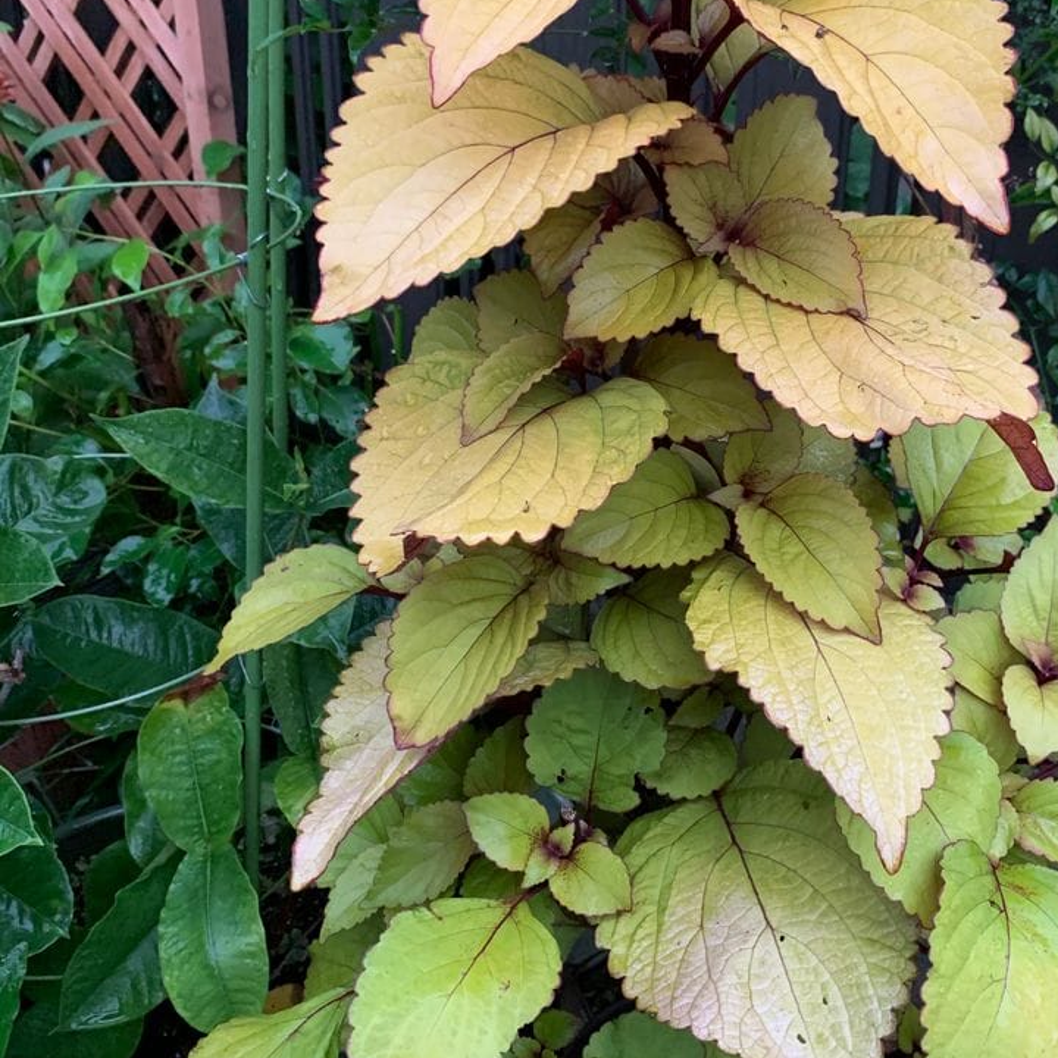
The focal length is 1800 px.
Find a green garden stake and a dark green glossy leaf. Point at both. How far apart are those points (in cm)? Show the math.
Green garden stake: pixel (253, 231), depth ≈ 88.9 cm
Dark green glossy leaf: pixel (121, 642), depth ≈ 97.2 cm
Difference in the image plane ≈ 23.1 cm
Depth difference = 97.2 − 88.9 = 8.3 cm
Distance = √(difference in the image plane² + depth difference²) = √(23.1² + 8.3²) = 24.5 cm
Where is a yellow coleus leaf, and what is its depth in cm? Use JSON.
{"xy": [764, 936], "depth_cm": 75.5}
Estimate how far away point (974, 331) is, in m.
0.705
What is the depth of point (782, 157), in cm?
77.8
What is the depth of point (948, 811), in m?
0.785
